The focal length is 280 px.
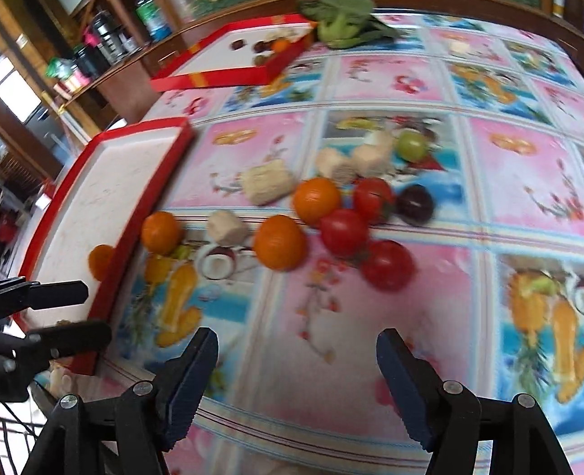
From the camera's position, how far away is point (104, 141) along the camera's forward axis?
348 millimetres

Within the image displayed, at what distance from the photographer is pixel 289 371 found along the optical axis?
0.503 feet

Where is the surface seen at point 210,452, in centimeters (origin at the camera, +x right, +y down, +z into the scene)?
(-5.3, 13.5, 13.2)

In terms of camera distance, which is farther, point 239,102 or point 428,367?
point 239,102

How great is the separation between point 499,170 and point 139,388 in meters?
0.272

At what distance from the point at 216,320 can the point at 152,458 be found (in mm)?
144

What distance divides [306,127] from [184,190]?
137mm

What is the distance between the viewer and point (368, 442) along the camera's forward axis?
118 millimetres

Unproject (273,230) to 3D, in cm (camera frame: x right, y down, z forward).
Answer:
(-1.1, -0.4, 17.3)

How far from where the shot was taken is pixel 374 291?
0.165 m

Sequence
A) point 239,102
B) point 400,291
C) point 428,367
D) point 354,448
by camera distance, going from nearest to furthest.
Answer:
1. point 428,367
2. point 354,448
3. point 400,291
4. point 239,102

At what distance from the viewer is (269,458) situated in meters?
0.124

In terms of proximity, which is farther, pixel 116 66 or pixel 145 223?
pixel 116 66

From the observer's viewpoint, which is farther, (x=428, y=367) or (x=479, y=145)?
(x=479, y=145)

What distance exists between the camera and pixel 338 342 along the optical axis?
15.5 cm

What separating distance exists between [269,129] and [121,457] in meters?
0.289

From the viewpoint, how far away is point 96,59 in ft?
3.451

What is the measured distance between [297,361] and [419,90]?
29.4 cm

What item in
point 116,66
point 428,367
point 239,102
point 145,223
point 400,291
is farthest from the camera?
point 116,66

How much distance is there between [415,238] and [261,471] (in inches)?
7.06

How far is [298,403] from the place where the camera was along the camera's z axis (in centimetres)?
14.1

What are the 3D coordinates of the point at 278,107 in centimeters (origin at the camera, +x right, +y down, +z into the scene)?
(-1.5, -14.9, 29.5)

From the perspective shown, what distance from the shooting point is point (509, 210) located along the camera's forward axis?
165 millimetres
